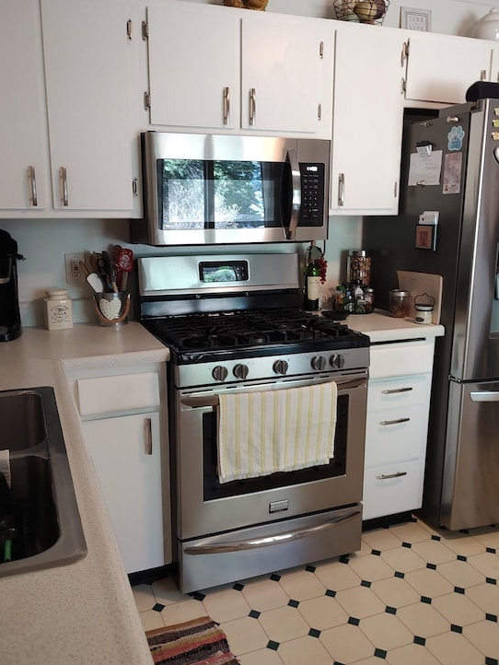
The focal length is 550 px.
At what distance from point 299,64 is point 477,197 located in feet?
3.02

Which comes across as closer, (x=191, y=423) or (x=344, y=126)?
(x=191, y=423)

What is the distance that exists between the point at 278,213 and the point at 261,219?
9cm

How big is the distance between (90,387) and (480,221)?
1.66m

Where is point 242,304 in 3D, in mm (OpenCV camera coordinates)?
(-33, -133, 2610)

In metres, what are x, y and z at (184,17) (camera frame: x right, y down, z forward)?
(-0.25, -1.21, 2.10)

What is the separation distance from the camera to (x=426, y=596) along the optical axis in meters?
2.16

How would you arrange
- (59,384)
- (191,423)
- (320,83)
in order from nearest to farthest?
(59,384) < (191,423) < (320,83)

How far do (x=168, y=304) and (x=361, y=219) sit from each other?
118 cm

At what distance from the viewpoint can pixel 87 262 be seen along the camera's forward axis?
2.42m

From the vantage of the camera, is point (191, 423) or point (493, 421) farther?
point (493, 421)

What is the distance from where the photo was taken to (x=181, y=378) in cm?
194

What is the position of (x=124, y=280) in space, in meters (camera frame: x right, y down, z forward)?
(-0.55, -0.23, 2.42)

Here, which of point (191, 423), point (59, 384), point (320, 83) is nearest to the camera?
point (59, 384)

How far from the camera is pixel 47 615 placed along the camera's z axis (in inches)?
24.4

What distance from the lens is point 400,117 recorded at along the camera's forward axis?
2.56 meters

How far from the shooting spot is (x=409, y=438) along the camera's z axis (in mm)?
2534

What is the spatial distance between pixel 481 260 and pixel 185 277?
1253 mm

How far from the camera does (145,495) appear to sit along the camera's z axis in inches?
82.0

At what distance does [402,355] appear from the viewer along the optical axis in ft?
7.92

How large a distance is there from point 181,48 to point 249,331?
3.70 ft

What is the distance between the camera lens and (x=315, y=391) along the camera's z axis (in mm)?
2112
